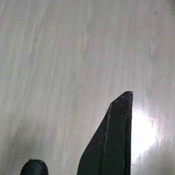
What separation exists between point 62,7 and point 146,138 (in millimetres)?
430

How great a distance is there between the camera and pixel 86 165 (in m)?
0.077

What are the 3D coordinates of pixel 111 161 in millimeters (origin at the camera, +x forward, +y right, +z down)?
(75, 7, 19)

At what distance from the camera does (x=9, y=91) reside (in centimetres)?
75.7

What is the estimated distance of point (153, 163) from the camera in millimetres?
639

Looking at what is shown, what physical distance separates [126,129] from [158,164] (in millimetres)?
597

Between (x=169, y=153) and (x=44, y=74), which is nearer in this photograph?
(x=169, y=153)

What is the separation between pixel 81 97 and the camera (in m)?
0.710

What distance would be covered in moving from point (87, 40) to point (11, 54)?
0.690 feet

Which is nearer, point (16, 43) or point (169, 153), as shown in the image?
point (169, 153)

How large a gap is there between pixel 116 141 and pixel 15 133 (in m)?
0.675

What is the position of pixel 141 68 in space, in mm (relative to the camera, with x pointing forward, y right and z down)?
(698, 139, -49)

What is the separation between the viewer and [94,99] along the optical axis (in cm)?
70.2

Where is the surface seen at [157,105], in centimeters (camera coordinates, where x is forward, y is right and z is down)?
(66.8, 17.3, 4.5)

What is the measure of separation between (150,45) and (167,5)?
13.0 cm

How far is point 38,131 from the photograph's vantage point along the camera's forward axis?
0.712 m

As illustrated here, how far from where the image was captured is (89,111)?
698 mm

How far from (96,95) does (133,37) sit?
184mm

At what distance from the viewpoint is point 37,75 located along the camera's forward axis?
75.1 cm

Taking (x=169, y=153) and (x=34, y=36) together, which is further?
(x=34, y=36)

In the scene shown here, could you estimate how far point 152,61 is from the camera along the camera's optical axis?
0.697 m
